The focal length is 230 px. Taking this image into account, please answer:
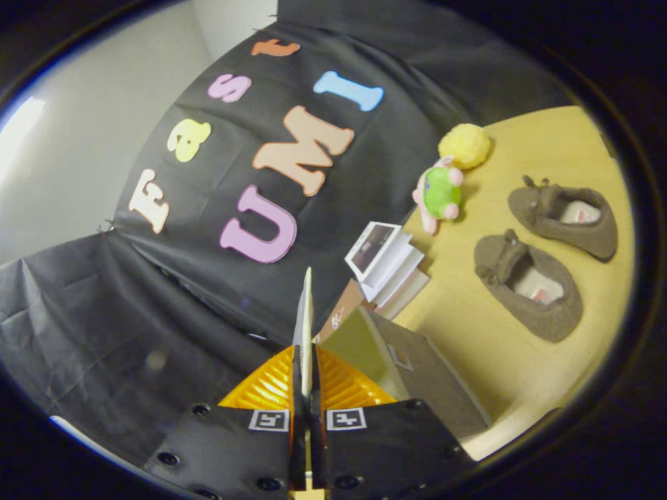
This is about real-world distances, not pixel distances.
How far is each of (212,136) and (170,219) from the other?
518 mm

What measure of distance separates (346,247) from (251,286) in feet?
1.560

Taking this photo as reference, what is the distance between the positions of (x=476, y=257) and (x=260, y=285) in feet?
2.889

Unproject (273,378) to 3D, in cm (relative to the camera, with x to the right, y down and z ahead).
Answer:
(-2.9, 7.5, 9.5)

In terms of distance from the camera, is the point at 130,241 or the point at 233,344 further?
the point at 130,241

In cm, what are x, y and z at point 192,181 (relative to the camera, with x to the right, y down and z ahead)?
(-65.8, -38.6, 88.6)

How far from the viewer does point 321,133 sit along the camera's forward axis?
32.82 inches

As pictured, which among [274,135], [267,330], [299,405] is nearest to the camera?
[299,405]

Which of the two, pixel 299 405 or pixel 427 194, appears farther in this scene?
pixel 427 194

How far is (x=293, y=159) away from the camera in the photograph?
86.6cm

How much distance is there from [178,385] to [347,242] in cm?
91.0

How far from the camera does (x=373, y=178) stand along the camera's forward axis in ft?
2.902

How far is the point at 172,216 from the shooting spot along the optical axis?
36.28 inches

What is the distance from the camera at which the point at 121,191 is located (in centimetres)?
89.8

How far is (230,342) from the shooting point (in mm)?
801

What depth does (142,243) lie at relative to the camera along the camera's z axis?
3.079 feet

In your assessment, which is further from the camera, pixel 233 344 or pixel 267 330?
pixel 267 330

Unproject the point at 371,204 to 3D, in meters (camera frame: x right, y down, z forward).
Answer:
(0.158, -0.215, 0.916)

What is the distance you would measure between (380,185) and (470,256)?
1.952 feet

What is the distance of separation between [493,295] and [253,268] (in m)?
0.922

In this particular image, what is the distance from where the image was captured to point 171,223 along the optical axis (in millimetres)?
929

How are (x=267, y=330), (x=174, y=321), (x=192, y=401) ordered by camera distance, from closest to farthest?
(x=192, y=401) → (x=174, y=321) → (x=267, y=330)

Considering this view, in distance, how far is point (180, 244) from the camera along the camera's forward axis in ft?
3.115
